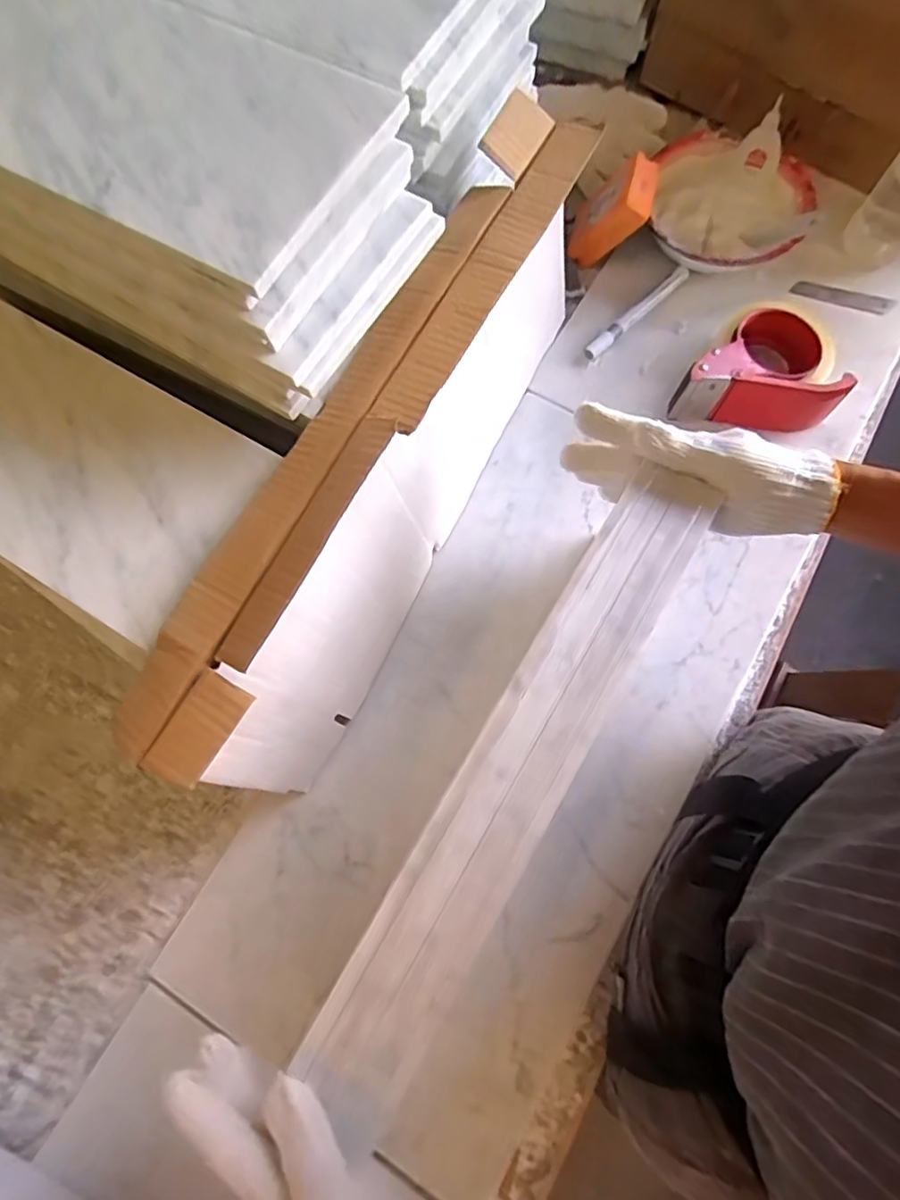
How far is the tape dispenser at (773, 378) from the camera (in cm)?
58.2
